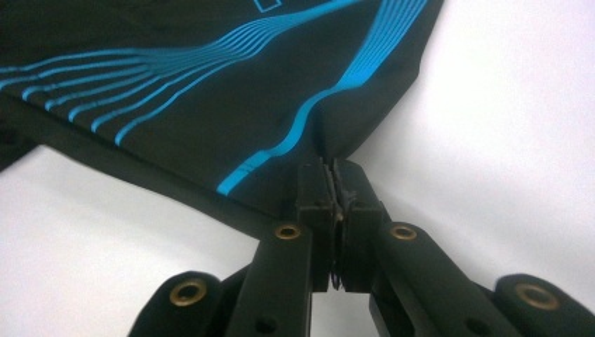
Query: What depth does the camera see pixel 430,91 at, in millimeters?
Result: It's about 162 mm away.
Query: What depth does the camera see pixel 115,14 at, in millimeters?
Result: It's about 204 mm away.
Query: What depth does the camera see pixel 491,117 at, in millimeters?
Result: It's about 151 mm away.
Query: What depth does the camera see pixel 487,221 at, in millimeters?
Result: It's about 131 mm away.
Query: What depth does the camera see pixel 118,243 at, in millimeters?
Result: It's about 150 mm away.
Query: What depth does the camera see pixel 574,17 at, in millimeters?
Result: It's about 170 mm away.
